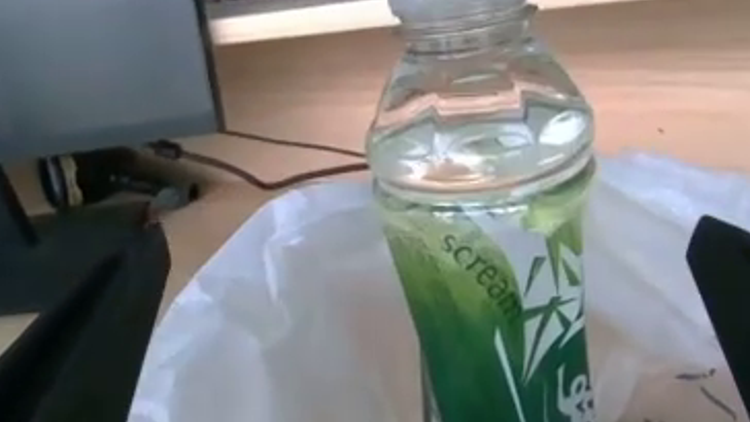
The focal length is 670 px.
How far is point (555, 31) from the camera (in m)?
0.500
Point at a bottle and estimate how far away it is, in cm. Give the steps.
Position in the image: (495, 291)
Opposite edges: (384, 233), (582, 226)
Span in pixels = √((582 - 384)² + (233 - 226)²) = 198 px
True span ≈ 5.6 cm
Depth = focal length × true span / span in pixels = 670 × 5.6 / 198 = 18.9 cm
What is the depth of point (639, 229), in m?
0.261
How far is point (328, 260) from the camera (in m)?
0.224
